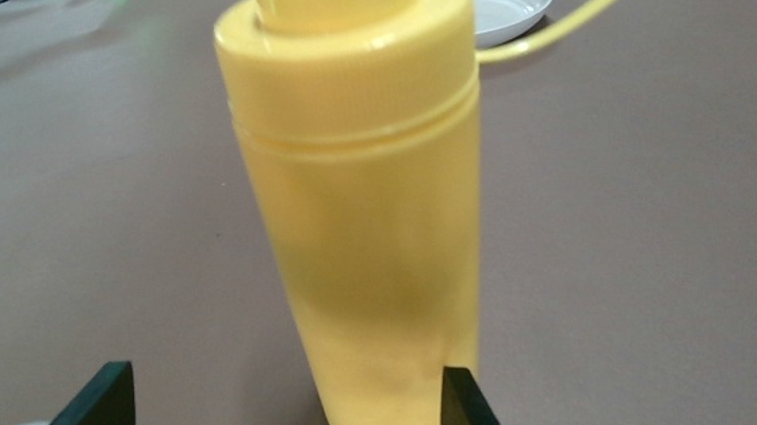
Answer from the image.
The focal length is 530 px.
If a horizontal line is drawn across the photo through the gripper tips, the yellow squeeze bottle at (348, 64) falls above it.
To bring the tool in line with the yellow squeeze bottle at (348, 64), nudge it right.
